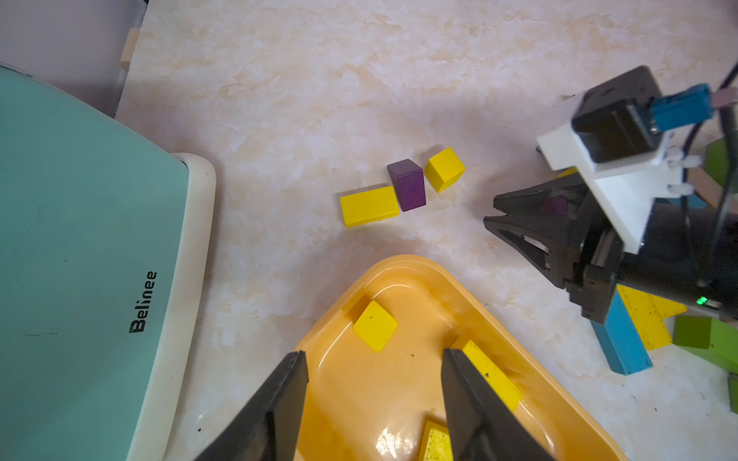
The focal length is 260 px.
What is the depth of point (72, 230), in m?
0.16
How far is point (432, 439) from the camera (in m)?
0.21
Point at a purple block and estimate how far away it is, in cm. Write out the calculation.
Pixel: (406, 173)
Endpoints: (395, 188), (423, 179)
Apparent size = sqrt((423 - 395)^2 + (188 - 179)^2) = 29 px
Real size ≈ 3.3 cm
Depth = focal length * real size / apparent size = 260 * 3.3 / 29 = 29.6 cm
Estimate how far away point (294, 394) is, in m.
0.08
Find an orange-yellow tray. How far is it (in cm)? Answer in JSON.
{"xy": [373, 397], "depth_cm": 23.5}
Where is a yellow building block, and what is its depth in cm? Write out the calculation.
Pixel: (444, 168)
Endpoints: (434, 155), (453, 183)
Apparent size = sqrt((453 - 434)^2 + (183 - 155)^2) = 34 px
Real size ≈ 3.4 cm
Depth = focal length * real size / apparent size = 260 * 3.4 / 34 = 26.0 cm
